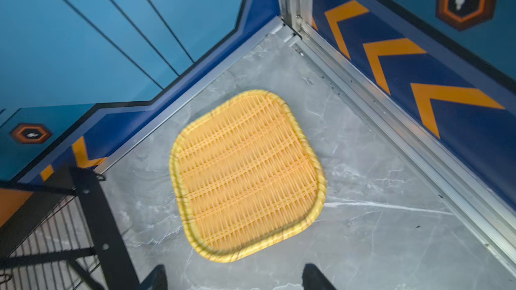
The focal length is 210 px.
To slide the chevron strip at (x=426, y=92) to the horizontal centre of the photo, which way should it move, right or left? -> left
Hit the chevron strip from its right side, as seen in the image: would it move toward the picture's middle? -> yes
